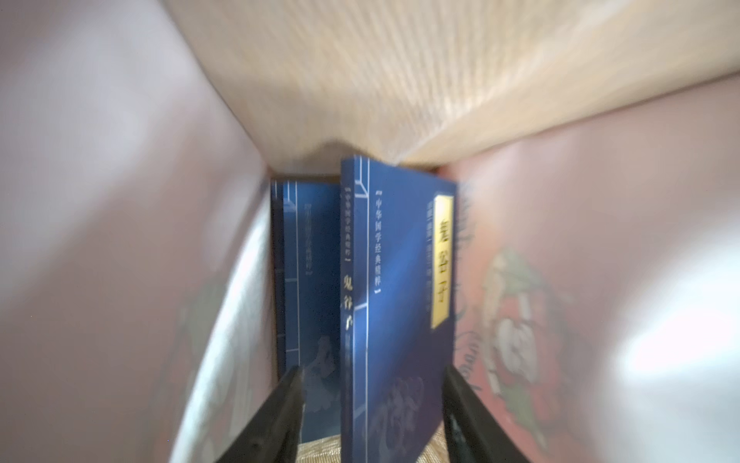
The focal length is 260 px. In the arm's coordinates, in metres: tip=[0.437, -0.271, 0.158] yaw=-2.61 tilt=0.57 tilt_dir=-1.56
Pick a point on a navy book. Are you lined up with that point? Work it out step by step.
Navy book: pixel (399, 280)
Going straight down, the gripper lands at: (356, 354)
Gap right in the image ≈ 0.030 m
Gap up in the image ≈ 0.027 m
Image right, in the arm's axes = (cos(yaw), sin(yaw)) = (cos(-2.61), sin(-2.61)) = (-0.862, -0.507)
Image up, in the arm's axes = (-sin(yaw), cos(yaw)) = (0.507, -0.862)
Move = gap right * image right + gap up * image up = 0.030 * (-0.862, -0.507) + 0.027 * (0.507, -0.862) = (-0.012, -0.038) m
New position = tip + move = (0.437, -0.271) + (-0.012, -0.038) = (0.425, -0.309) m
Distance to move = sqrt((-0.012)^2 + (-0.038)^2) = 0.040 m
Lined up (within 0.02 m)? 0.040 >= 0.02, so no
